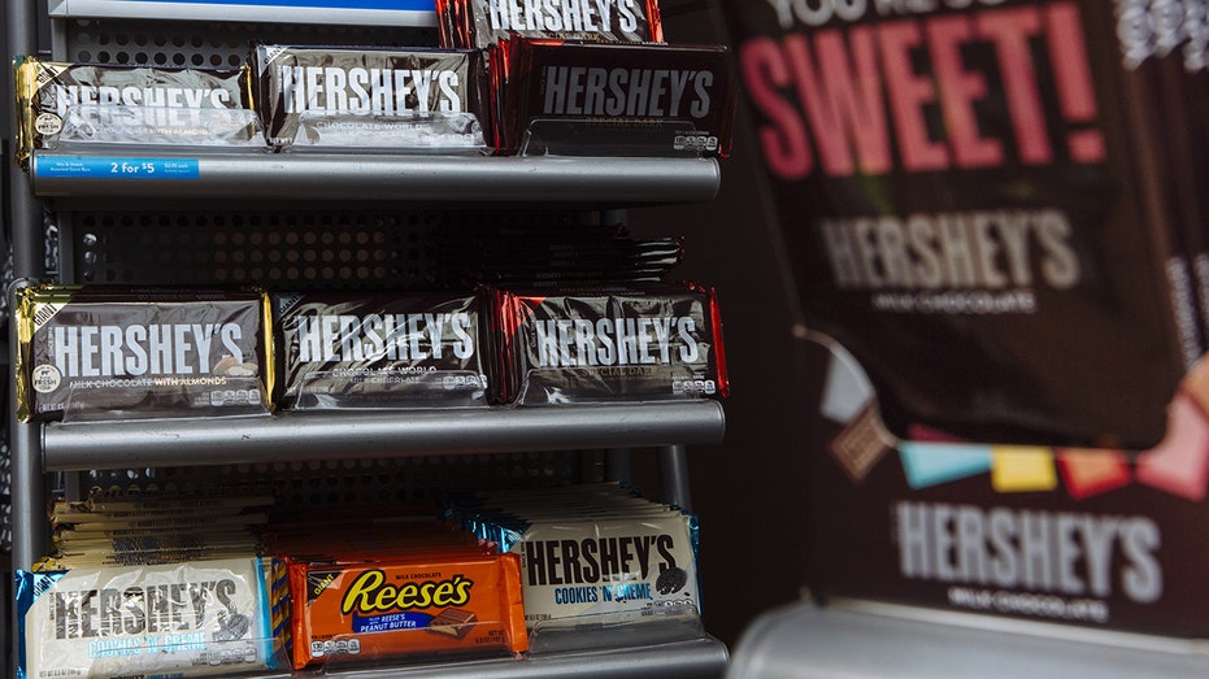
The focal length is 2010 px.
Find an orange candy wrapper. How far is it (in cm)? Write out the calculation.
Location: (404, 609)
Edge pixels: (292, 614), (518, 601)
Span in the image = sqrt((518 - 292)^2 + (614 - 601)^2) = 226 px
Real span ≈ 18.2 cm
Distance = focal length * real span / span in the image = 2010 * 18.2 / 226 = 161.9 cm
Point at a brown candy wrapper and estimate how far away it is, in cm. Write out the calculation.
Location: (381, 351)
Edge pixels: (279, 345), (482, 353)
Span in the image = sqrt((482 - 279)^2 + (353 - 345)^2) = 203 px
Real span ≈ 16.4 cm
Distance = focal length * real span / span in the image = 2010 * 16.4 / 203 = 162.4 cm
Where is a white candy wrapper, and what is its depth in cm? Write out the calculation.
Location: (607, 566)
Edge pixels: (521, 574), (695, 558)
Span in the image = sqrt((695 - 521)^2 + (574 - 558)^2) = 175 px
Real span ≈ 14.7 cm
Distance = focal length * real span / span in the image = 2010 * 14.7 / 175 = 168.8 cm
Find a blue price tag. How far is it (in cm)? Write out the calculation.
Location: (116, 168)
Edge pixels: (34, 166), (199, 169)
Span in the image = sqrt((199 - 34)^2 + (169 - 166)^2) = 165 px
Real span ≈ 12.5 cm
Distance = focal length * real span / span in the image = 2010 * 12.5 / 165 = 152.3 cm
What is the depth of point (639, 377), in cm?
166.4
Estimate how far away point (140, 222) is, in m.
1.774
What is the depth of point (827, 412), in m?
0.890
